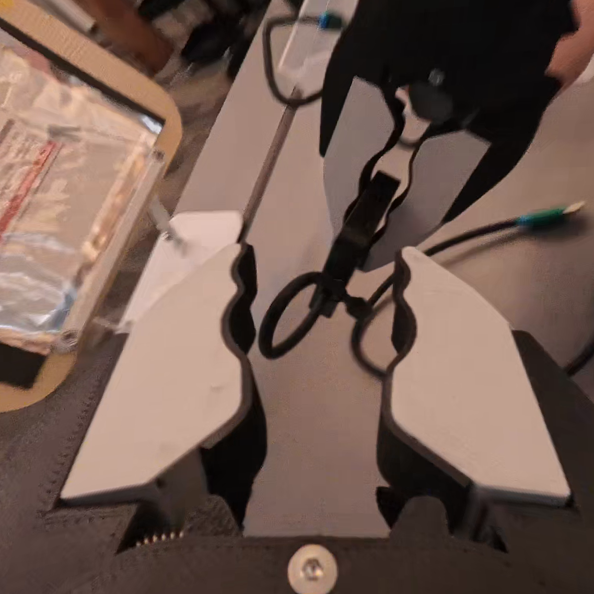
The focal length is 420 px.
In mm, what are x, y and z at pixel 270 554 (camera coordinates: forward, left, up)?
(53, 3, -31)

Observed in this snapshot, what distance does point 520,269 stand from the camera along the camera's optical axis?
1.012 feet

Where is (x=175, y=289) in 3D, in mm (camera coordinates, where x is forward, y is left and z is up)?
(109, 30, 2)

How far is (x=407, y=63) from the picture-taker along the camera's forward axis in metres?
0.167

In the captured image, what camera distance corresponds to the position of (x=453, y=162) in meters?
0.181

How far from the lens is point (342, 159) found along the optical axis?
0.658 feet

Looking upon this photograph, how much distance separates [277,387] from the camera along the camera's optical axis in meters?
0.405

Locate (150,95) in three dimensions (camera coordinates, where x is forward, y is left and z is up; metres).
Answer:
(0.435, 0.148, 0.208)

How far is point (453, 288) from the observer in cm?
10.3

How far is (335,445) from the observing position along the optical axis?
348mm

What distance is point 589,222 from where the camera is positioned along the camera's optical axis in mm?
291

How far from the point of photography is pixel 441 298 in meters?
0.100
